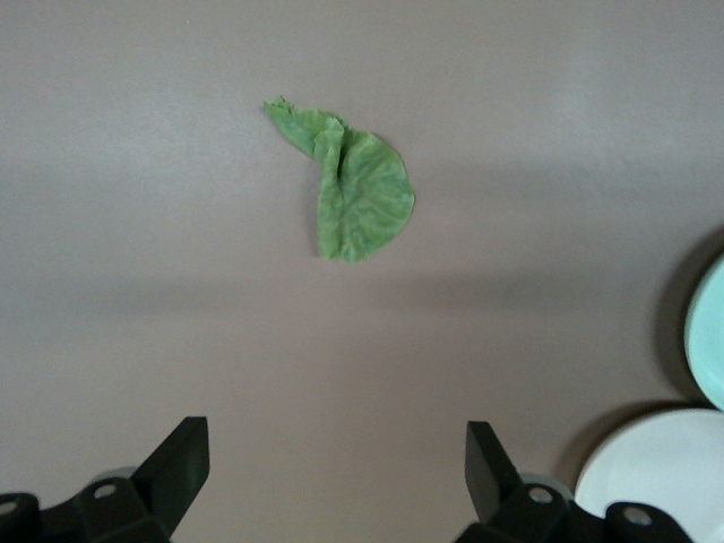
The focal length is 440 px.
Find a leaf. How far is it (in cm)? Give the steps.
Position in the image: (365, 200)
Edges: (324, 111), (377, 250)
Apparent size = √((377 − 324)² + (250 − 111)²) = 149 px
Physical size ≈ 12.1 cm
Distance = focal length × physical size ÷ apparent size = 440 × 12.1 ÷ 149 = 35.7 cm
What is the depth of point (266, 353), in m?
0.405
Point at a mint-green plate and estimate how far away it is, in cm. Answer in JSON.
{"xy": [705, 317], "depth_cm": 38.8}
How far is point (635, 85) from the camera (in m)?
0.351
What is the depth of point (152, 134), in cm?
35.7
